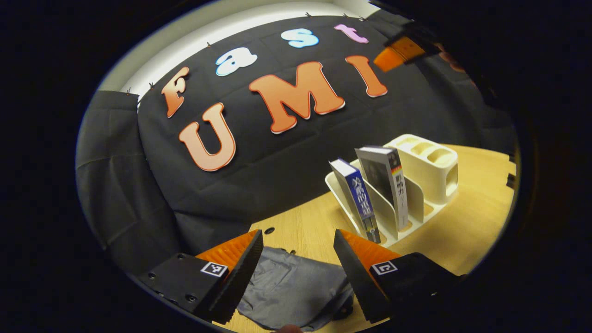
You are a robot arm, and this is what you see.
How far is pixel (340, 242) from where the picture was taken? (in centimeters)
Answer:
12.0cm
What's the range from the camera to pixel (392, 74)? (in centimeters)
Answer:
46.4cm
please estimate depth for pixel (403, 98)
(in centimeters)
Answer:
48.8cm
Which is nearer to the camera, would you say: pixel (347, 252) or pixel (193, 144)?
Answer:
pixel (347, 252)
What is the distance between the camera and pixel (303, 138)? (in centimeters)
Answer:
66.8cm
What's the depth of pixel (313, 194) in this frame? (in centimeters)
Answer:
73.3cm
